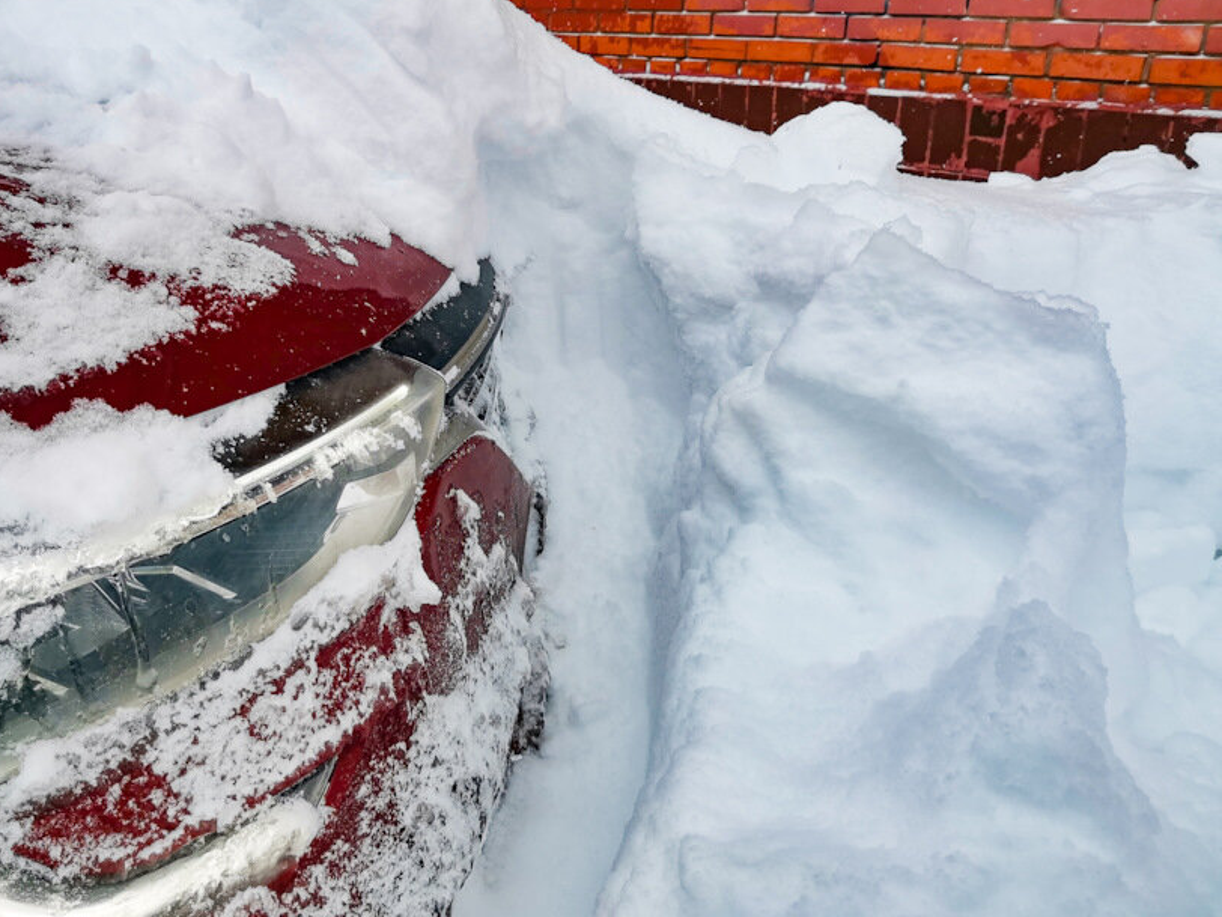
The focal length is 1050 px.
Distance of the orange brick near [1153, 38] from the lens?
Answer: approx. 243.8 centimetres
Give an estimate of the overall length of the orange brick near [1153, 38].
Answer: approx. 23.0 centimetres
